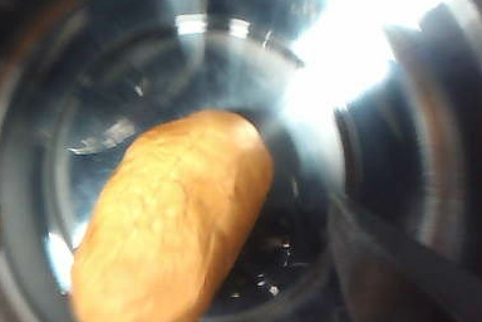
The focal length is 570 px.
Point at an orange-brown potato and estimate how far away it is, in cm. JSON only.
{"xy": [181, 201], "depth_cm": 17.7}
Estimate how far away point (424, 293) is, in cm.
8.8
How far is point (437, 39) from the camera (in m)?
0.179
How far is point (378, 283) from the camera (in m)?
0.103
